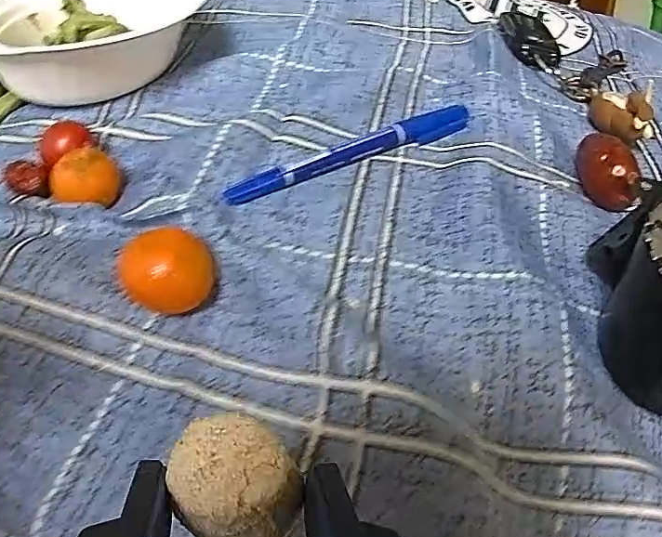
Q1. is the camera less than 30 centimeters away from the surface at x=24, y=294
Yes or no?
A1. yes

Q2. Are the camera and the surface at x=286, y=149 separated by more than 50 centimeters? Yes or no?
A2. no

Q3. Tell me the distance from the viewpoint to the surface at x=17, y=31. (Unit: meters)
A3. 0.310 meters

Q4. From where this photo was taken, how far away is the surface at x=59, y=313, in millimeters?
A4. 198 millimeters

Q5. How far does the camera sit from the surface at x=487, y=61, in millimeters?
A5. 332 millimeters

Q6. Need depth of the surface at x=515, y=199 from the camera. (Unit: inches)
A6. 9.7 inches

